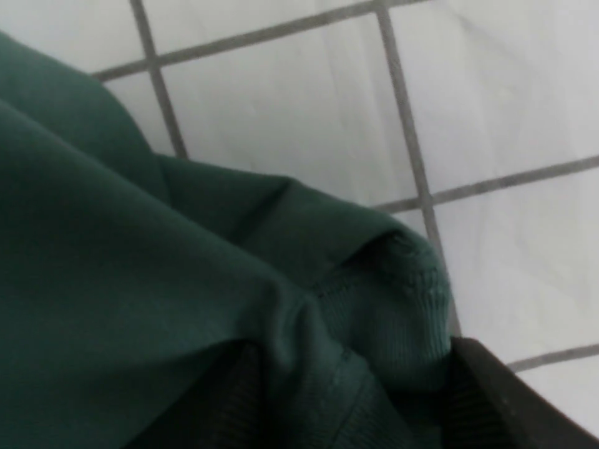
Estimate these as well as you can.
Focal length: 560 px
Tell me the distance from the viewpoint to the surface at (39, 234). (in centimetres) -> About 11.4 cm.
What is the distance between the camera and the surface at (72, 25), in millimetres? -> About 153 mm.
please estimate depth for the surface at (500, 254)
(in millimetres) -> About 152 mm.
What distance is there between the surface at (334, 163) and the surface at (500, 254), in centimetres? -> About 5.2 cm.
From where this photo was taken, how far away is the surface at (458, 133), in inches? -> About 5.8 in.
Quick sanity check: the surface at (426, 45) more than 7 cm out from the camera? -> Yes.
